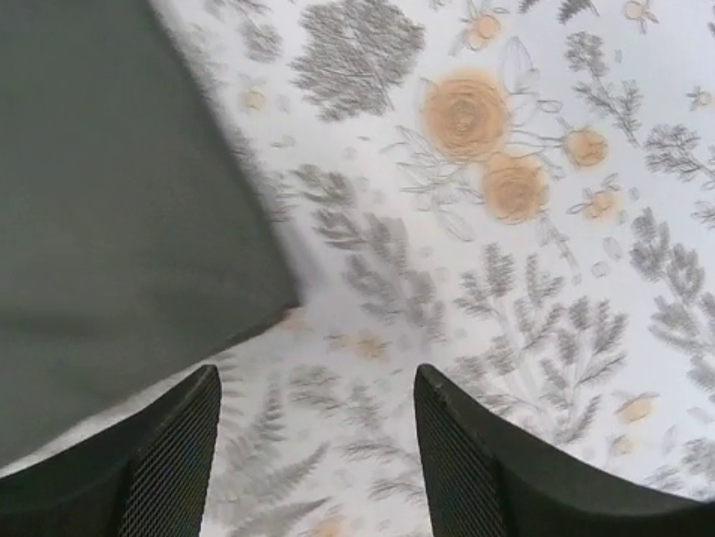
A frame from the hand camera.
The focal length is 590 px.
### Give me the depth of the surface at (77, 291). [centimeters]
Approx. 29 cm.

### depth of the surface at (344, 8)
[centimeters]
Approx. 28 cm.

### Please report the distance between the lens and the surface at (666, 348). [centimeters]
Approx. 29 cm.

